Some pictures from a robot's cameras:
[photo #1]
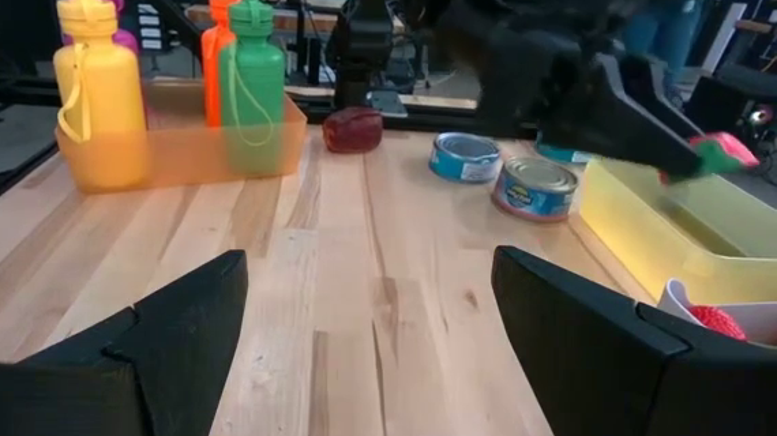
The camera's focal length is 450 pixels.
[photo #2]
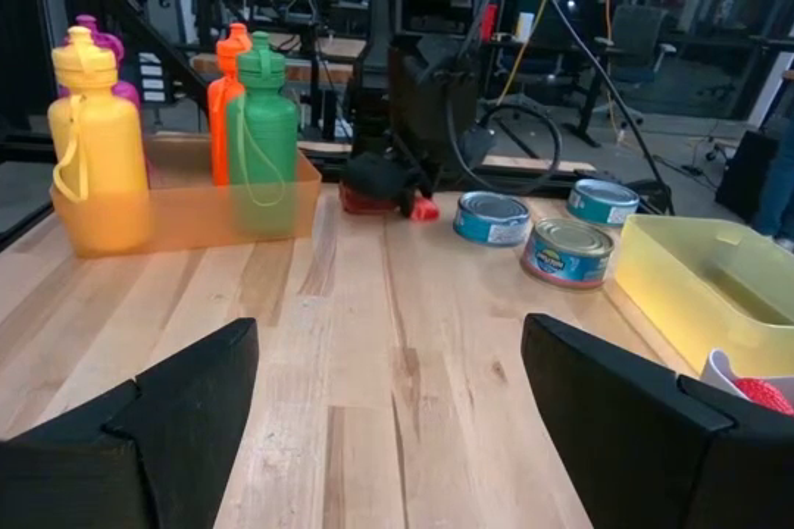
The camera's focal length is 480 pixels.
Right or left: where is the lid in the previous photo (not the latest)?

Left.

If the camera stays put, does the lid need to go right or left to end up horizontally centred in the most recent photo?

Right.

